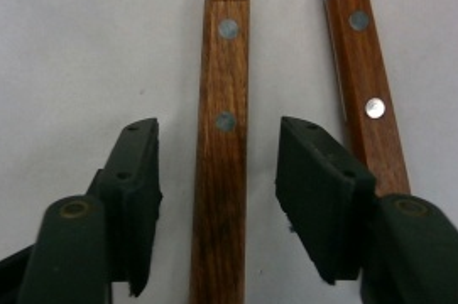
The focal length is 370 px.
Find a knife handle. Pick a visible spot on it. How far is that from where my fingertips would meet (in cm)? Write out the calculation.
Where the fingertips would meet: pixel (220, 146), depth ≈ 11.4 cm
Knife handle: pixel (220, 179), depth ≈ 10.8 cm
Forward = object depth - fingertip depth = 10.8 - 11.4 = -0.6 cm
Right of the fingertips ≈ 0.0 cm
Down from the fingertips ≈ 1.0 cm
Total distance = √(forward² + right² + down²) = √((-0.6)² + 0.0² + 1.0²) = 1.2 cm
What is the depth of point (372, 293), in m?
0.067
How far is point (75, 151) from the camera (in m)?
0.117
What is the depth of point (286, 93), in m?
0.120
